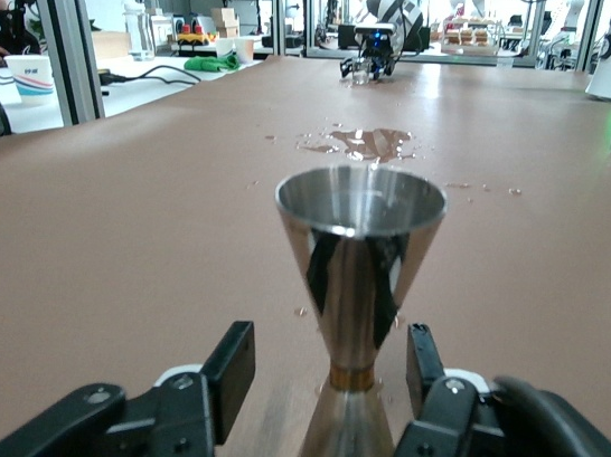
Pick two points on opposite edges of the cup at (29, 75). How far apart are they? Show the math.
Actual size: about 8.8 cm
Edges: (29, 55), (29, 103)
Size in the image = 103 - 55 = 48 px
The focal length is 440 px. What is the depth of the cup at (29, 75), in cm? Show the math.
Distance = focal length * actual size / size in the image = 440 * 8.8 / 48 = 80.7 cm
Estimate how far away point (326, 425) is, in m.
0.149
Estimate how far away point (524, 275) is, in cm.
30.1
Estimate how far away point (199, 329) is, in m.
0.238
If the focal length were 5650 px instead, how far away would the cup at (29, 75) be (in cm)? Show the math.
Distance = focal length * actual size / size in the image = 5650 * 8.8 / 48 = 1035.8 cm
